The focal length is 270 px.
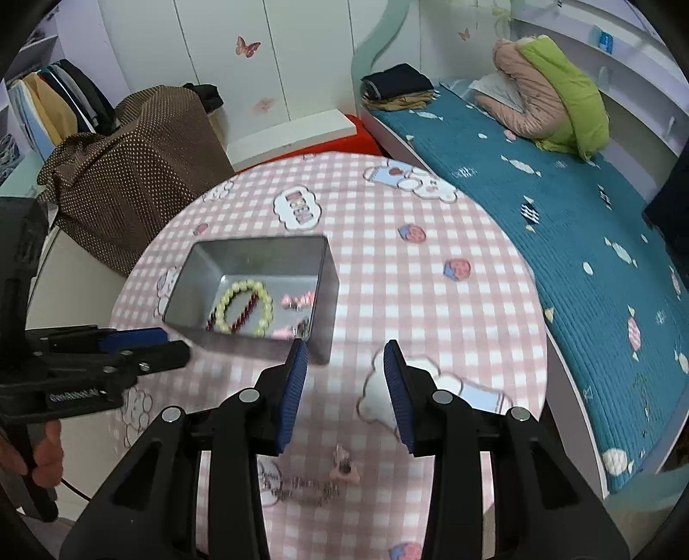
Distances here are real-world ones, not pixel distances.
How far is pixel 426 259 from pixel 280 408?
232 millimetres

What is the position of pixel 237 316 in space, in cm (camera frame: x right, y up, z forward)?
(-11.1, -3.8, 26.1)

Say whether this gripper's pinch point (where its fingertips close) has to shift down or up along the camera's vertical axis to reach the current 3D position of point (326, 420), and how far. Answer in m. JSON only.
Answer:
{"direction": "down", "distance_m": 0.080}

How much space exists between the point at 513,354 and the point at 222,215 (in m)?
0.406

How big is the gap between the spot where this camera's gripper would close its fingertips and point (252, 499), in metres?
0.091

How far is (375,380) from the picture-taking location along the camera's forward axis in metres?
0.213

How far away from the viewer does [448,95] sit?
1154 millimetres

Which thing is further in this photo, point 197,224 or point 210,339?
point 197,224

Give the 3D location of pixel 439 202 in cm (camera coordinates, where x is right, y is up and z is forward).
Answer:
(12.3, 10.0, 31.4)

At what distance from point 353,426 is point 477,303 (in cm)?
16.2

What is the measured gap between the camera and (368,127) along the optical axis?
120.7 centimetres

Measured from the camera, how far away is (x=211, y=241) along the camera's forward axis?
0.237 metres

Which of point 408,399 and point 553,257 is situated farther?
point 553,257

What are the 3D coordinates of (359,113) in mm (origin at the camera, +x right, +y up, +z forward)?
(86, 912, 1245)

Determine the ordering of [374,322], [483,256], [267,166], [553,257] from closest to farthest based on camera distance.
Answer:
[374,322]
[483,256]
[267,166]
[553,257]

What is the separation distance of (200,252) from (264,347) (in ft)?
0.428

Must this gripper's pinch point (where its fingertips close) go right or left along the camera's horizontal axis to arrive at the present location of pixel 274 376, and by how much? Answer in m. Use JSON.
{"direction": "left", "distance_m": 0.027}

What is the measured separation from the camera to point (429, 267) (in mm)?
265

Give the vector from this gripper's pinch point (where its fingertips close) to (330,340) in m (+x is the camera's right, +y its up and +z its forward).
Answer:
(-0.012, -0.017, 0.103)

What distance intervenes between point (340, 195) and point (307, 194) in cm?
4.8

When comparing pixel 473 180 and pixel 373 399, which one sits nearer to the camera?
pixel 373 399

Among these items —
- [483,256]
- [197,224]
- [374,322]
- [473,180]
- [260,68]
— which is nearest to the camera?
[374,322]

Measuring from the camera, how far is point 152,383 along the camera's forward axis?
0.230m

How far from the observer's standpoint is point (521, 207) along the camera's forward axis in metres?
0.659

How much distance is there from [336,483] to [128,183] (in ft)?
2.620

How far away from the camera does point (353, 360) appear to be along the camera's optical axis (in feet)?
0.739

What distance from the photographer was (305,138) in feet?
3.498
